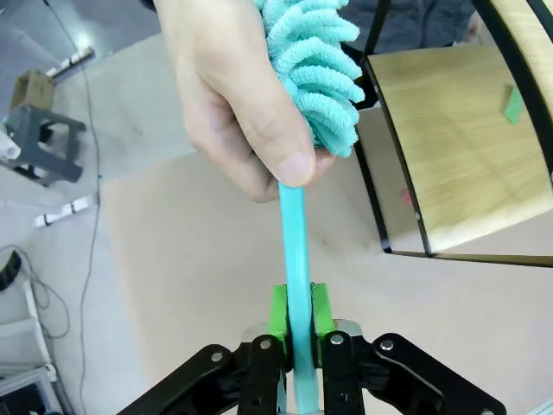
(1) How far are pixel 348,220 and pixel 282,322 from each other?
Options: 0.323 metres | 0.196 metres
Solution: 0.323 metres
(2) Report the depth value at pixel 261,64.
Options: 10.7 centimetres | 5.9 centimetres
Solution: 10.7 centimetres
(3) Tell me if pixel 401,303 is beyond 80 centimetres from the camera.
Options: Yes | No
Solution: No
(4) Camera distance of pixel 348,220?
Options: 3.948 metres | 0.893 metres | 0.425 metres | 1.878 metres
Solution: 0.425 metres
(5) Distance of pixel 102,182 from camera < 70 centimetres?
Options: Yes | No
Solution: No
